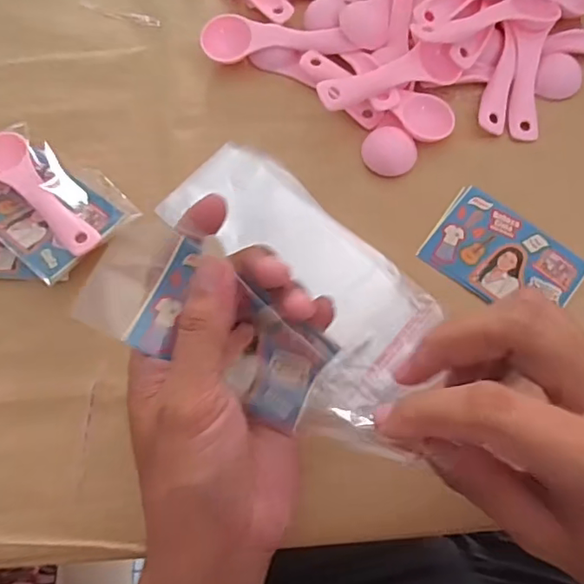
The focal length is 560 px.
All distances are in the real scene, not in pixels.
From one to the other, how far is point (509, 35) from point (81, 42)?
30.9 cm

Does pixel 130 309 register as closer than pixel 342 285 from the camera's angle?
Yes

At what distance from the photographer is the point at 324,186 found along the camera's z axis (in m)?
0.363

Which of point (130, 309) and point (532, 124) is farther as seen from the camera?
point (532, 124)

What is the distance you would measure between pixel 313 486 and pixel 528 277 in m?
0.180

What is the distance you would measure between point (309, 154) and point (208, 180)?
0.070 m

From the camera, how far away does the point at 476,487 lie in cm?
21.8

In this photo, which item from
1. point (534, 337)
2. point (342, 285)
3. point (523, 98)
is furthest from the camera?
point (523, 98)

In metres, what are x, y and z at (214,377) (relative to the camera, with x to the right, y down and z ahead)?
(-0.032, 0.035, 0.235)

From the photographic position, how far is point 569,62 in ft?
1.235

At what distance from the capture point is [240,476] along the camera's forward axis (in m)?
0.240

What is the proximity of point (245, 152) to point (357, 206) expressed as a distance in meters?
0.086

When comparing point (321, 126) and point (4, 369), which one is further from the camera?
point (321, 126)

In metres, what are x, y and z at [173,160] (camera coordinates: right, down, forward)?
(-0.079, -0.089, 0.373)

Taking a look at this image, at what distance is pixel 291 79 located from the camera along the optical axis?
1.268ft

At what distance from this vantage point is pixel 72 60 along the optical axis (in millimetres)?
404

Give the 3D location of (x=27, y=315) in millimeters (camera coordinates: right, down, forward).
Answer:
(-162, 14, 349)

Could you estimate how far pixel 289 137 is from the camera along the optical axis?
375mm

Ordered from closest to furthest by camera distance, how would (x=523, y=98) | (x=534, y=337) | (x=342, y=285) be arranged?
(x=534, y=337)
(x=342, y=285)
(x=523, y=98)

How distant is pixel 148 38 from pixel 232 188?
0.467ft

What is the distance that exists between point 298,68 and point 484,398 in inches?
10.95

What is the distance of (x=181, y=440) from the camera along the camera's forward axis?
0.229 m

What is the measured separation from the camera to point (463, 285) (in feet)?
1.109
